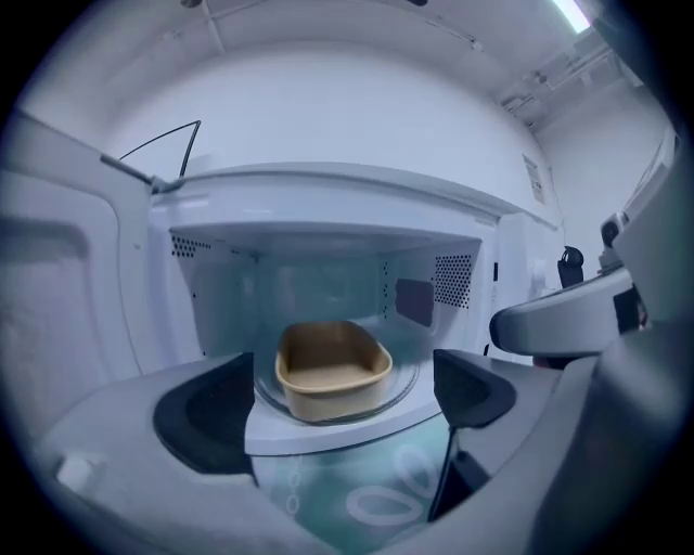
Input: Based on this photo, what's the distance between point (347, 186) and point (460, 176), in inches?
Output: ~50.0 inches
Input: Depth reading at point (376, 257), in inches?
Output: ~16.9 inches
Input: is there a microwave here
Output: yes
